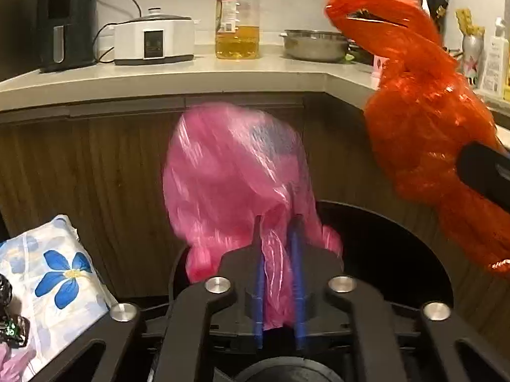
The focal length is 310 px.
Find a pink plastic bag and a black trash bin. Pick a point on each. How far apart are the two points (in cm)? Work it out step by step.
Pink plastic bag: at (231, 169), depth ≈ 12.1 cm
Black trash bin: at (405, 249), depth ≈ 27.5 cm
Offset in the image plane ≈ 17.0 cm
Depth offset = 27.5 - 12.1 = 15.4 cm
Total distance = sqrt(offset in the image plane^2 + depth offset^2) = sqrt(17.0^2 + 15.4^2) = 22.9 cm
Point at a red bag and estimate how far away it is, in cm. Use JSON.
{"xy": [424, 125], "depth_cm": 11.6}
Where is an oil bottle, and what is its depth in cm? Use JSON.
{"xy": [237, 16], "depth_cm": 94.4}
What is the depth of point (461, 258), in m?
0.370
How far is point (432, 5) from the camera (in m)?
0.921
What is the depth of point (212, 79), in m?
0.665
